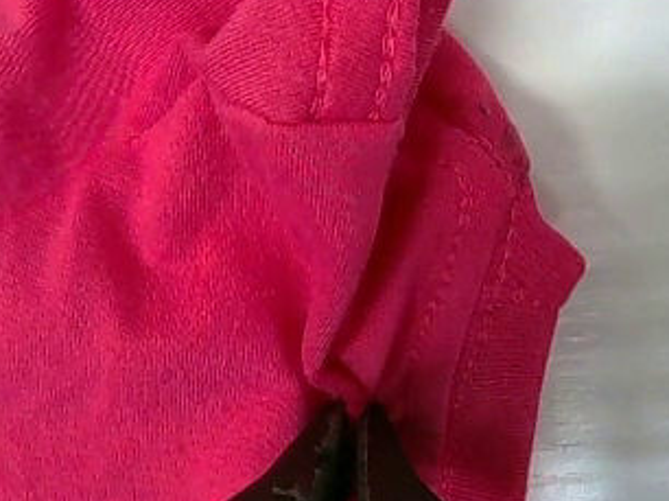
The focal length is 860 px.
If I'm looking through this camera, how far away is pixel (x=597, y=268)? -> 138 mm.
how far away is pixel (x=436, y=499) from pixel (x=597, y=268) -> 57 mm.
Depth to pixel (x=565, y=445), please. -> 146 mm.
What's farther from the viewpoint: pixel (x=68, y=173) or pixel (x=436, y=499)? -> Pixel (x=68, y=173).
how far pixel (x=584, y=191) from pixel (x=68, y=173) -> 81 mm.
